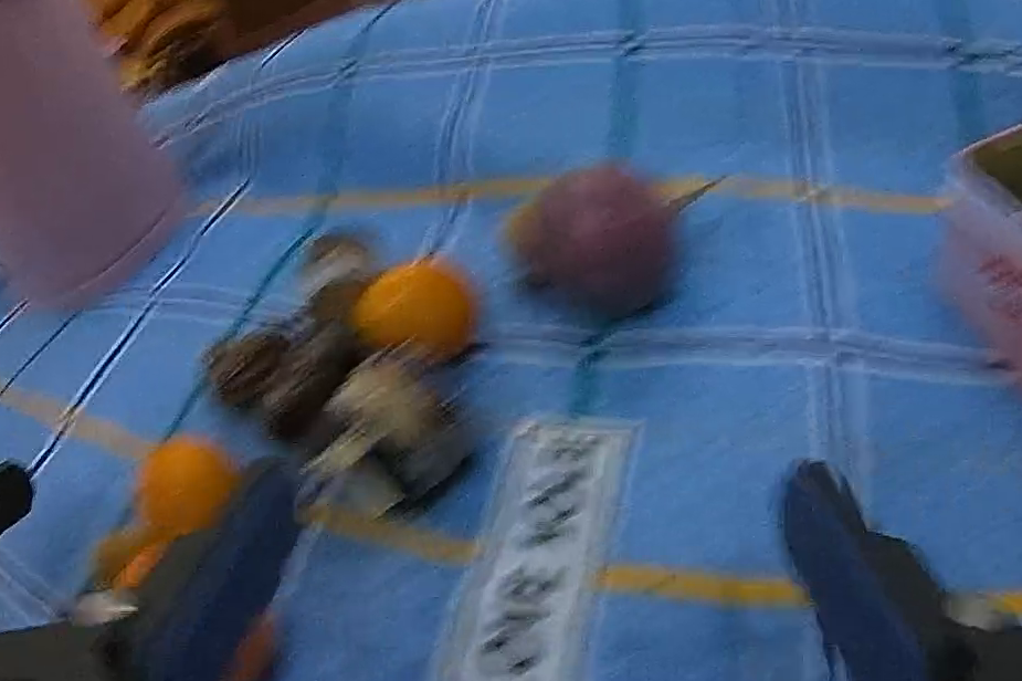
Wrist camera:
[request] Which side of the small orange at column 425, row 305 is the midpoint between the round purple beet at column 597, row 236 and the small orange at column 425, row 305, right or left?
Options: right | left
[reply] right
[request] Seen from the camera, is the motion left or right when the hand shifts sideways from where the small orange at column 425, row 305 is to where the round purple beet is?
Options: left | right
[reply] right
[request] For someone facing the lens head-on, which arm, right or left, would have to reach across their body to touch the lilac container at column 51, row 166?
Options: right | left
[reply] left
